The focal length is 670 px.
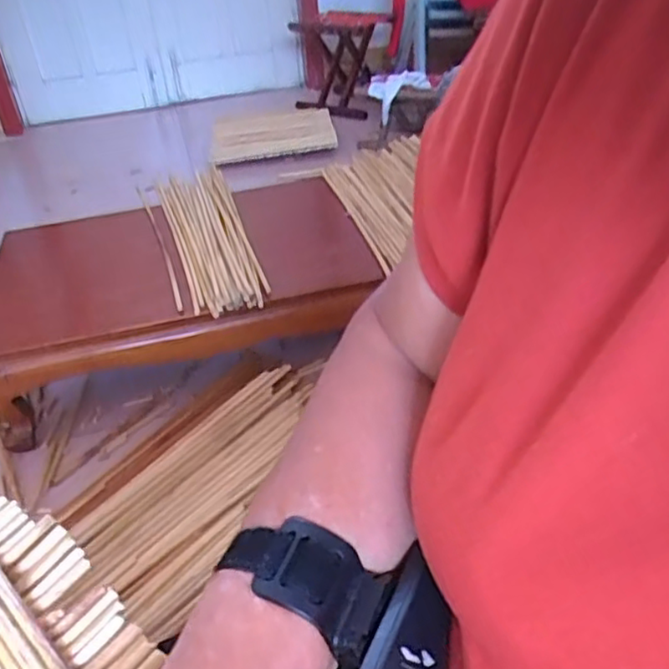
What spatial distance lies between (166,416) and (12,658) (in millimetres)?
787

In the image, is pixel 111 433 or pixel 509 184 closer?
pixel 509 184

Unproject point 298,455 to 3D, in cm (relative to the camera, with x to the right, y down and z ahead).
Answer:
(-1.6, 5.5, 30.4)

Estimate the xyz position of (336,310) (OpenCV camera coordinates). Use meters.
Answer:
(0.003, -0.039, 1.090)

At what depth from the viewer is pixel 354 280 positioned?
1.075m

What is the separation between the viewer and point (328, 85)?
96.84 inches

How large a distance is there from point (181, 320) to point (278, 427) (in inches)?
8.71

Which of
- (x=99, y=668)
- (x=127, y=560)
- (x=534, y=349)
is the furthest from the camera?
(x=127, y=560)

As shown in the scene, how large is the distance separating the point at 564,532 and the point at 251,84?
283.7 centimetres

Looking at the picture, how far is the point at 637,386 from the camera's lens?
0.182m

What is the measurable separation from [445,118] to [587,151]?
9.4 centimetres

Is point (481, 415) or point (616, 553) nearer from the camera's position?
point (616, 553)

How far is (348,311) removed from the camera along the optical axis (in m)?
1.101

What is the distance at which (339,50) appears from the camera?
225.1 cm

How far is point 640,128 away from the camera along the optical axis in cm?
18.1

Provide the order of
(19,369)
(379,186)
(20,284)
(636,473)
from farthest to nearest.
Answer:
(379,186)
(20,284)
(19,369)
(636,473)

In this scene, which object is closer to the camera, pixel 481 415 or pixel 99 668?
pixel 481 415

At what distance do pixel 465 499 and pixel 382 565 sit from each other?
0.276 ft

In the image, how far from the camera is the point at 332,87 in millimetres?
2455

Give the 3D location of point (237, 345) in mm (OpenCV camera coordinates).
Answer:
(-156, 18, 1074)

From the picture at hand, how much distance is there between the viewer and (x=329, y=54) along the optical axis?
2.322 meters

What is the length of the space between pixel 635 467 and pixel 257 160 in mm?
1957

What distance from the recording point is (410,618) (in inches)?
10.56
